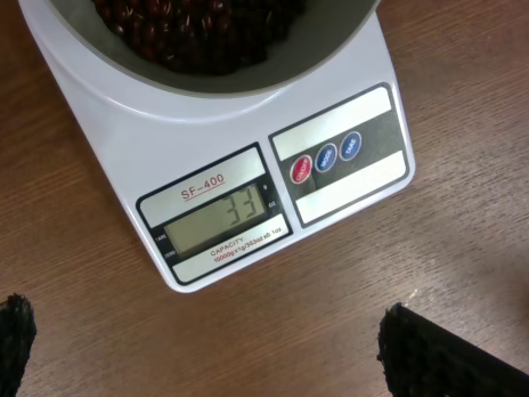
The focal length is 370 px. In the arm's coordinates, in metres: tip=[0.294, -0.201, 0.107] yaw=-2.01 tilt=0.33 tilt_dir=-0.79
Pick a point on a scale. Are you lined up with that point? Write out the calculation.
Scale: at (239, 172)
Where the gripper would land: (189, 230)
Offset right in the image ≈ 0.025 m
Offset up in the image ≈ 0.031 m
Image right, in the arm's axes = (cos(yaw), sin(yaw)) = (cos(-2.01), sin(-2.01)) = (-0.425, -0.905)
Image up, in the arm's axes = (-sin(yaw), cos(yaw)) = (0.905, -0.425)
Move = offset right × image right + offset up × image up = 0.025 × (-0.425, -0.905) + 0.031 × (0.905, -0.425) = (0.017, -0.036) m
Goal = tip + move = (0.294, -0.201) + (0.017, -0.036) = (0.311, -0.237) m
Distance to move = √(0.017² + (-0.036)²) = 0.040 m
Lined up (within 0.02 m)? 0.040 ≥ 0.02, so no
